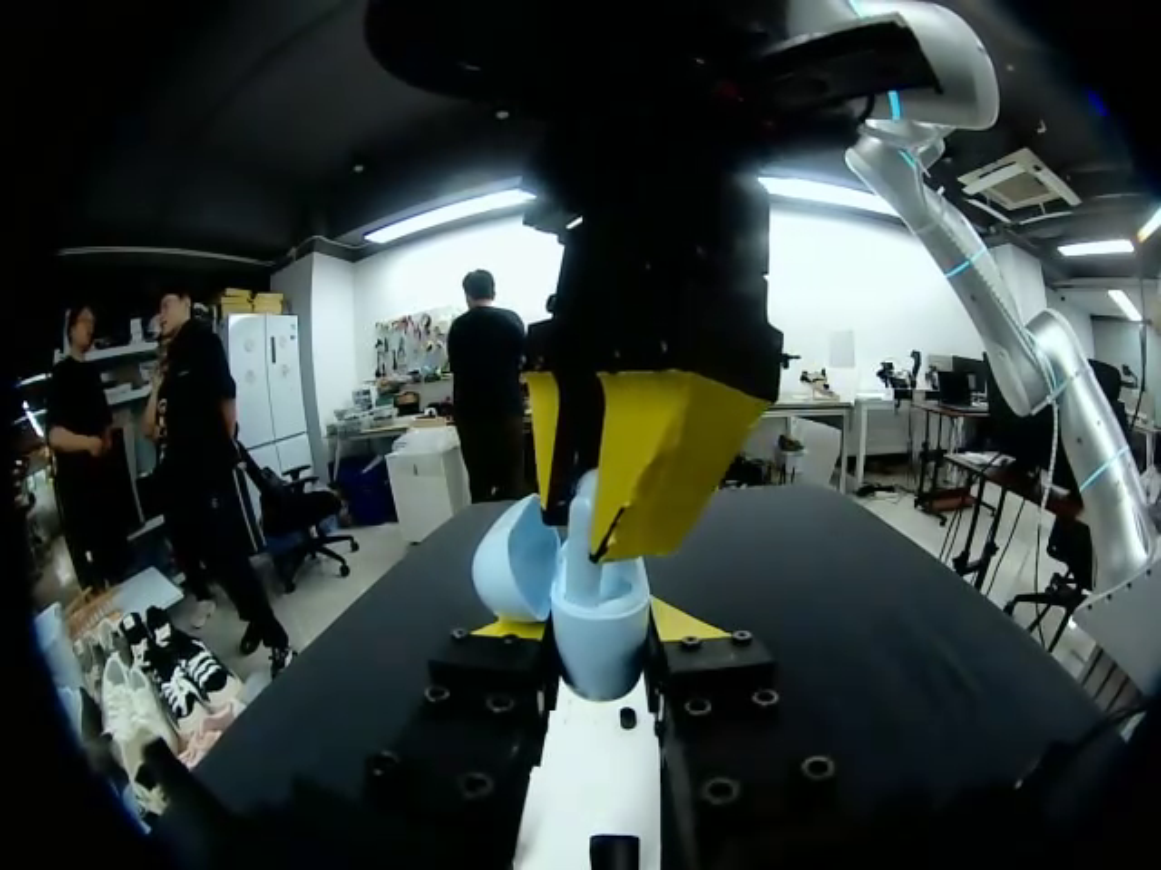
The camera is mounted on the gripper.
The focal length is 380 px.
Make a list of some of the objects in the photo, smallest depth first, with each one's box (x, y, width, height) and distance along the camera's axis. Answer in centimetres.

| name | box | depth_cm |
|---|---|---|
| black office chair | [239, 444, 120, 149] | 171.4 |
| blue bin | [334, 455, 63, 71] | 257.8 |

